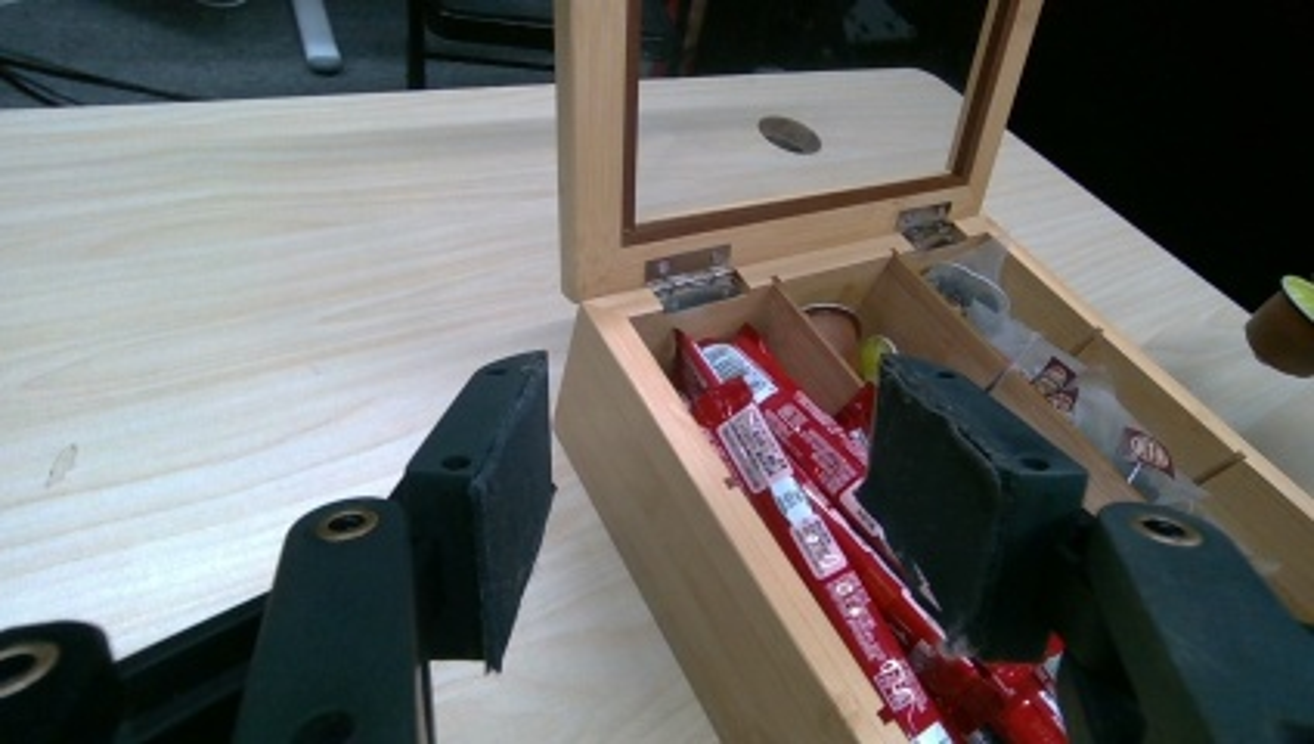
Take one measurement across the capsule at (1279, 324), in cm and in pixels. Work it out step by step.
True size ~ 3.9 cm
Edges: (1279, 292), (1279, 370)
Apparent size = 370 - 292 = 78 px
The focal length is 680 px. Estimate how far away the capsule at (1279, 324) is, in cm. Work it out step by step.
Depth = focal length * true size / apparent size = 680 * 3.9 / 78 = 34.0 cm
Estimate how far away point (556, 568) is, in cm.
24.3
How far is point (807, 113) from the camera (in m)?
0.262
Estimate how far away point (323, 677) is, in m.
0.050
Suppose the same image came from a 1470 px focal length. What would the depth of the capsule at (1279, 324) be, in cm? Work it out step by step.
Depth = focal length * true size / apparent size = 1470 * 3.9 / 78 = 73.5 cm
